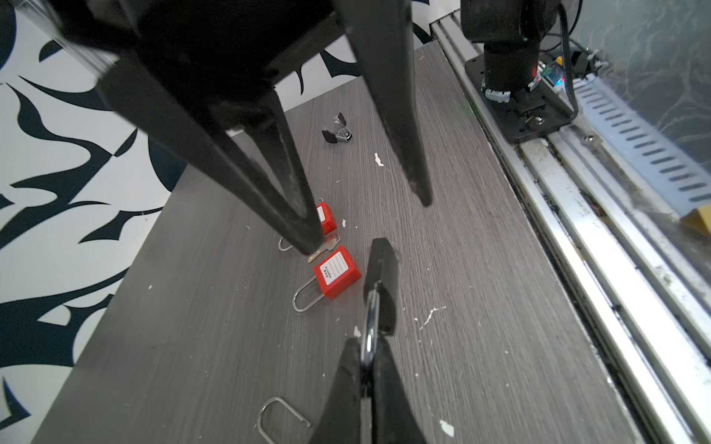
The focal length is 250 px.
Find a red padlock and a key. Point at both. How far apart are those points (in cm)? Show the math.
Red padlock: at (337, 272), depth ≈ 28.6 cm
Key: at (331, 239), depth ≈ 34.0 cm
Offset across the image ≈ 3.2 cm
Depth offset = 34.0 - 28.6 = 5.4 cm
Distance = sqrt(offset across the image^2 + depth offset^2) = sqrt(3.2^2 + 5.4^2) = 6.3 cm
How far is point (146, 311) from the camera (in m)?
0.42
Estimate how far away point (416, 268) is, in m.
0.27
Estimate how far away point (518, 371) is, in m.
0.20
